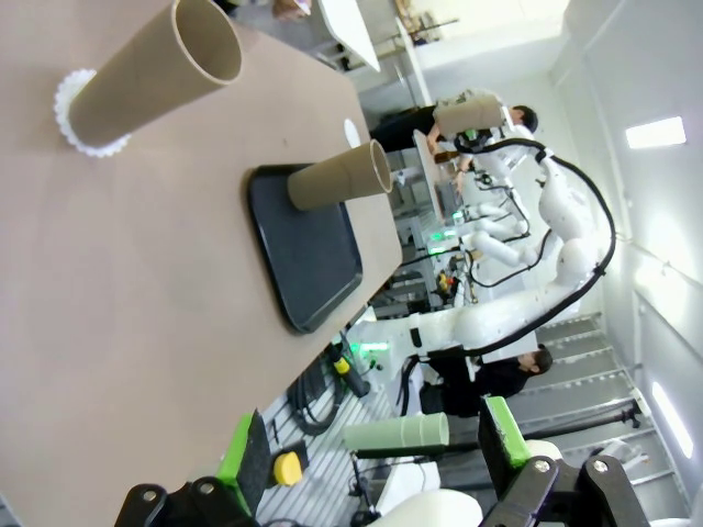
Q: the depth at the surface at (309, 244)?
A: Approximately 0.69 m.
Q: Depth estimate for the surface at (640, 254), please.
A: Approximately 3.15 m.
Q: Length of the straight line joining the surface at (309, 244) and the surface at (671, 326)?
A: Approximately 3.55 m.
